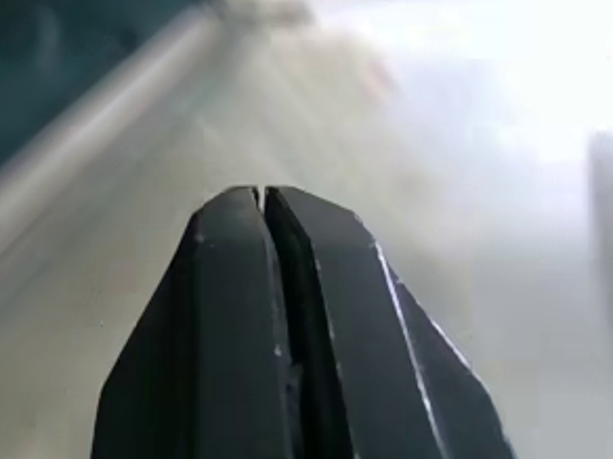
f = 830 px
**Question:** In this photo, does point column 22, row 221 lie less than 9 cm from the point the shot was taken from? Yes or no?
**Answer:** no

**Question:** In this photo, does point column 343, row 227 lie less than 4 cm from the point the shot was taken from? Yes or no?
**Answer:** no

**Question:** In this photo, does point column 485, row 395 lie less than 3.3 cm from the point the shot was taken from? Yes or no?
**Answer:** no

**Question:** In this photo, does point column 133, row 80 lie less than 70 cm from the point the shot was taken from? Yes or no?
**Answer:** yes

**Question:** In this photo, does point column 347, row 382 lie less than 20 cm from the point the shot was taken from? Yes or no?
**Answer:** yes

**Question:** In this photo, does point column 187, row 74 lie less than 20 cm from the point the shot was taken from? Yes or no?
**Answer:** no

